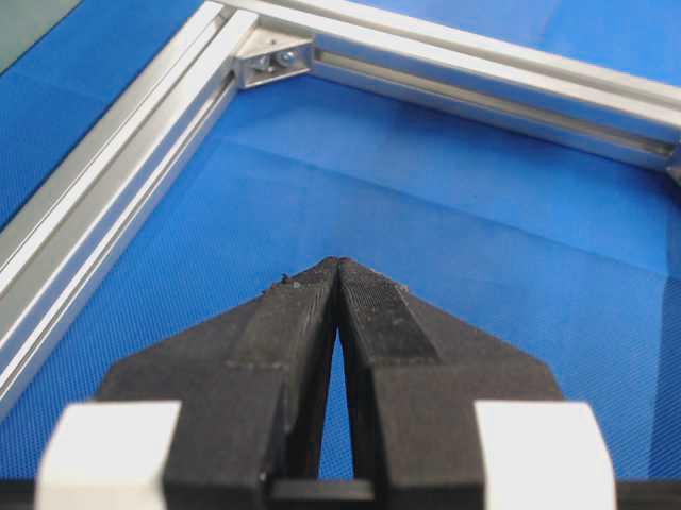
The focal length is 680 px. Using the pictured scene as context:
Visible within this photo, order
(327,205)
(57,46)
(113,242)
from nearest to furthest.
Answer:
(113,242) → (327,205) → (57,46)

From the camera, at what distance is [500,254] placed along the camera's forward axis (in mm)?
276

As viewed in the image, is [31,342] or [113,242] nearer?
[31,342]

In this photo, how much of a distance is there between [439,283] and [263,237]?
73 mm

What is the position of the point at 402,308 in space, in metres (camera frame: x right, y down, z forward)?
(0.012, 0.009, 0.106)

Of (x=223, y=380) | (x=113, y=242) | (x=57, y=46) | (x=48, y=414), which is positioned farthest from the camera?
(x=57, y=46)

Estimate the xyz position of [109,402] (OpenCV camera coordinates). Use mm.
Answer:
(-23, 16, 71)

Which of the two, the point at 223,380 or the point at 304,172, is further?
the point at 304,172

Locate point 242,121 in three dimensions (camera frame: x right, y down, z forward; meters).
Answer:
(-0.041, -0.060, 0.317)

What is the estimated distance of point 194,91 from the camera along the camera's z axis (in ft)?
0.968

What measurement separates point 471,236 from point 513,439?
22.0 centimetres

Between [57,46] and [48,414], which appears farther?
[57,46]

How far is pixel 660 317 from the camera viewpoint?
0.856 feet

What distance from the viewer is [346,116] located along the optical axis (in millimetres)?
323

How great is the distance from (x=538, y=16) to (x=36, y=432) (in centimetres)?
33.3

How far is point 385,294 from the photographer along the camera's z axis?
116 millimetres

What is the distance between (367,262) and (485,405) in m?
0.200

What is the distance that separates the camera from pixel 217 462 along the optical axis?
0.063 metres

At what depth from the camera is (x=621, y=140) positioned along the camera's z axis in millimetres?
310

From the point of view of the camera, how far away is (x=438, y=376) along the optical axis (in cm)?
7.5

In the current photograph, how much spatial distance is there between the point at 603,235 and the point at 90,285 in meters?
0.207

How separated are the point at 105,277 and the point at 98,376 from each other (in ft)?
0.138

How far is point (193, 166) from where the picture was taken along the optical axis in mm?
297
